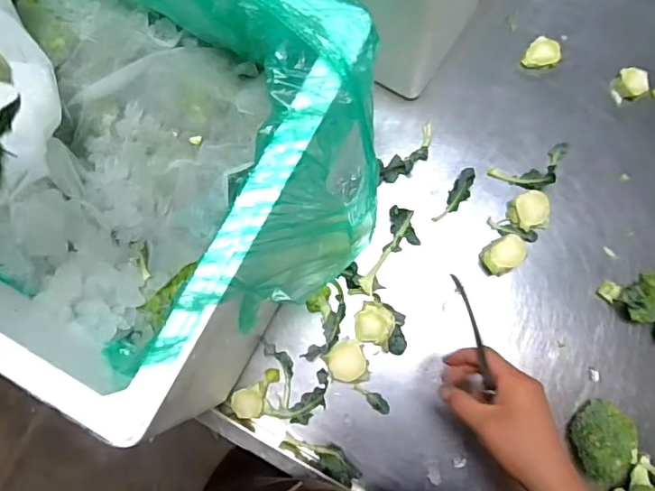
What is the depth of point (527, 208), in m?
0.648
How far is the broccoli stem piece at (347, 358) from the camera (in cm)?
64.8
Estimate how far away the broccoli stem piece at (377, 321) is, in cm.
65.2
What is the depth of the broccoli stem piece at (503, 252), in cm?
65.0
